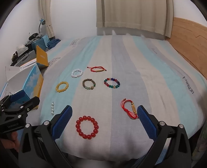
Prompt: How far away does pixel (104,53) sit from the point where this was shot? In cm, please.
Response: 61.7 cm

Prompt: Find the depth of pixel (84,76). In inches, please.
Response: 15.2 in

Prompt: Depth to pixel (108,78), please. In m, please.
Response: 0.360 m

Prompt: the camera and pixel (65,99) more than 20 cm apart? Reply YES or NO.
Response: YES

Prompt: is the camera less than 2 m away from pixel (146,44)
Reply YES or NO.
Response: YES

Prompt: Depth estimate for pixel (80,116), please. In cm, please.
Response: 23.8 cm

